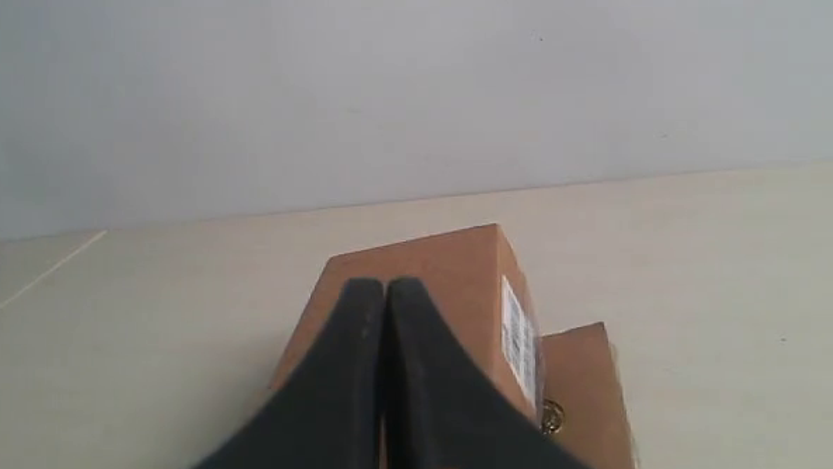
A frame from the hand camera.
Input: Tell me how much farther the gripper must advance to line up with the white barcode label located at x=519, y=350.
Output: Only counting the approach direction, the white barcode label located at x=519, y=350 is forward of the fingertip plane by 8.9 in.
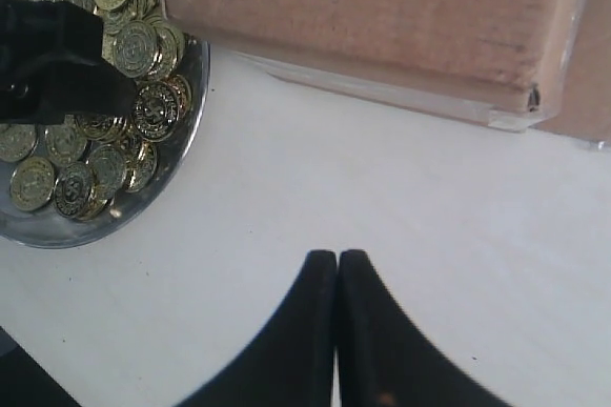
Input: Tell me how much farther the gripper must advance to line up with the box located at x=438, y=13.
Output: Only counting the approach direction, the box located at x=438, y=13 is forward of the fingertip plane by 2.2 in.
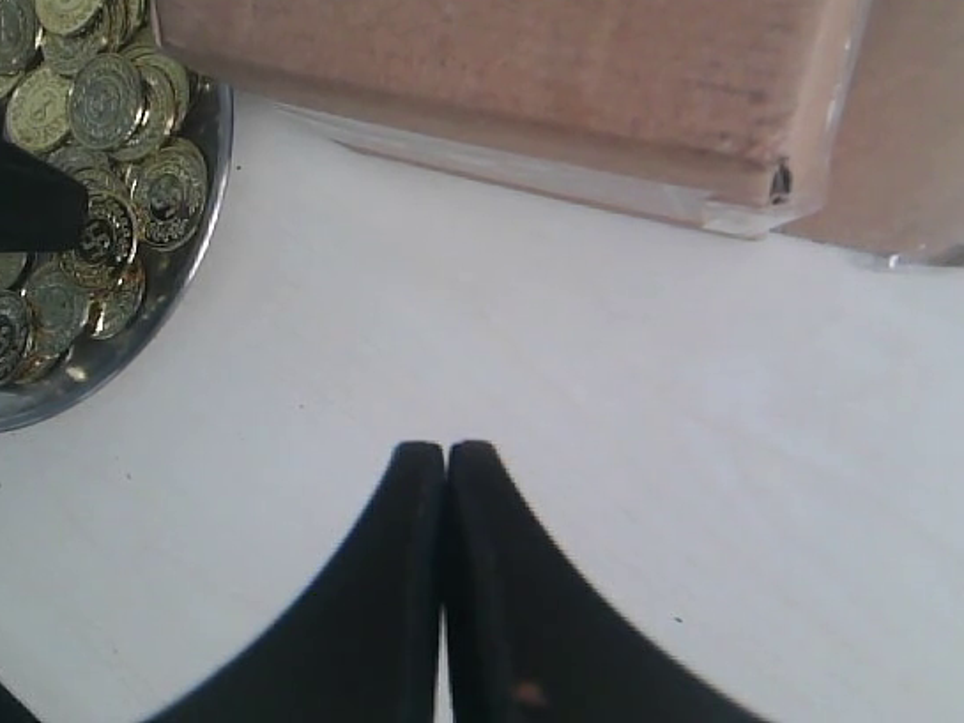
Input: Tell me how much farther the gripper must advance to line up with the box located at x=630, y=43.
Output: Only counting the approach direction, the box located at x=630, y=43 is forward of the fingertip plane by 2.1 in.
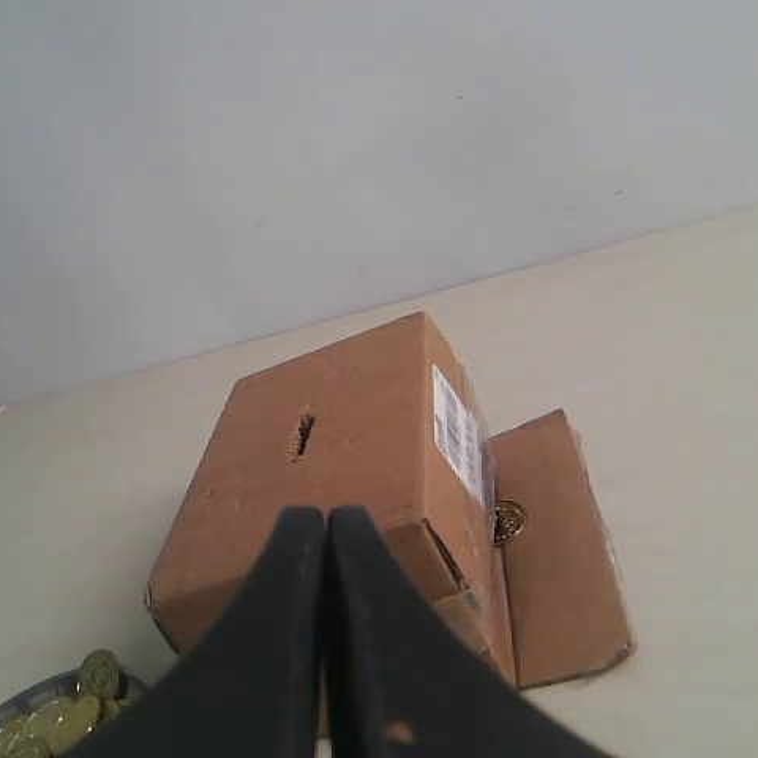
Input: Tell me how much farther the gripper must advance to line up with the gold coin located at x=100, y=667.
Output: Only counting the approach direction, the gold coin located at x=100, y=667 is forward of the fingertip plane by 10.5 in.
